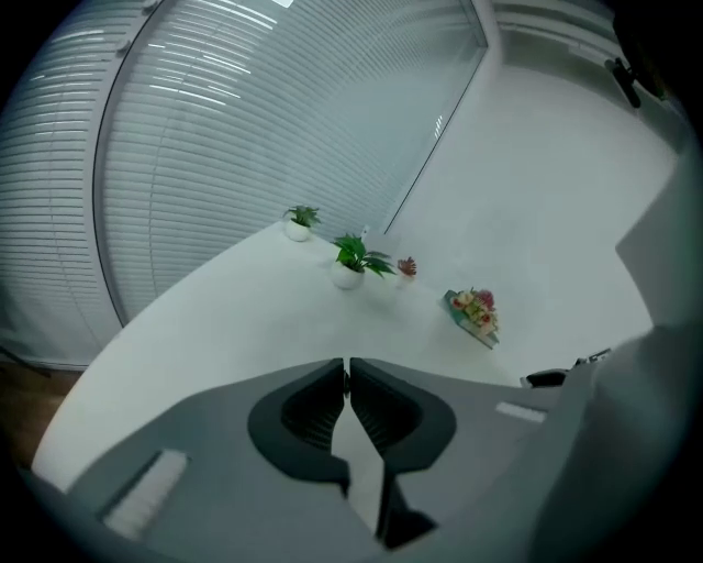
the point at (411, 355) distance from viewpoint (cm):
23.2
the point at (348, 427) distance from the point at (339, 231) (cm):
66.8
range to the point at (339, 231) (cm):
69.1
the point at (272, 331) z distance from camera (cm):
15.7
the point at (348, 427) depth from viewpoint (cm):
11.2
